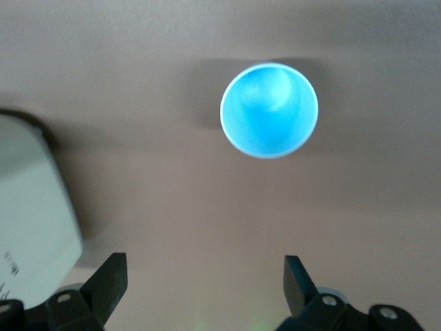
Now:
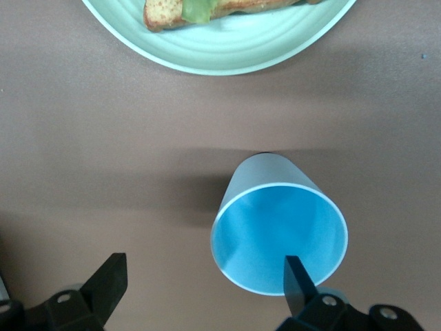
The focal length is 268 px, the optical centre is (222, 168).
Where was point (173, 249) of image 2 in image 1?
[191, 149]
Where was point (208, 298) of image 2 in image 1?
[219, 191]
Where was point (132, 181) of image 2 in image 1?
[158, 90]
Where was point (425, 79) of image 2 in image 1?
out of view
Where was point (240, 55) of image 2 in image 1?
out of view
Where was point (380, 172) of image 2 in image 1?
[359, 78]
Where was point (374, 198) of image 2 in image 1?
[353, 102]
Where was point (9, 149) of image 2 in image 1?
[61, 64]
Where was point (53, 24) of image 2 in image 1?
out of view
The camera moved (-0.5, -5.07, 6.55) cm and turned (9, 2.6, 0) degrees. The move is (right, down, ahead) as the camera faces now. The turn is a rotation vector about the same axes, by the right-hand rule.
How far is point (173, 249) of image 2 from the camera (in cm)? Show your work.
Same point in image 1: (191, 149)
Lens distortion: small
Without the rotation = (191, 149) rotated by (-9, -2.6, 0) degrees = (179, 191)
Shift in y = 191 - 249 = -58 px
Pixels from centre = 191 - 168 = 23 px
Depth = (focal length · move down - pixels from centre · move ahead) / shift = (268 · (-5.07) - 23 · 6.55) / (-58) = (-1358.76 - 150.65) / (-58) = -1509.41 / (-58) = 26.0 cm
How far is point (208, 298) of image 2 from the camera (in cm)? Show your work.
Same point in image 1: (219, 191)
Lens distortion: small
Without the rotation = (219, 191) rotated by (-9, -2.6, 0) degrees = (207, 234)
Shift in y = 234 - 298 = -64 px
Pixels from centre = 234 - 168 = 66 px
Depth = (focal length · move down - pixels from centre · move ahead) / shift = (268 · (-5.07) - 66 · 6.55) / (-64) = (-1358.76 - 432.3) / (-64) = -1791.06 / (-64) = 28.0 cm
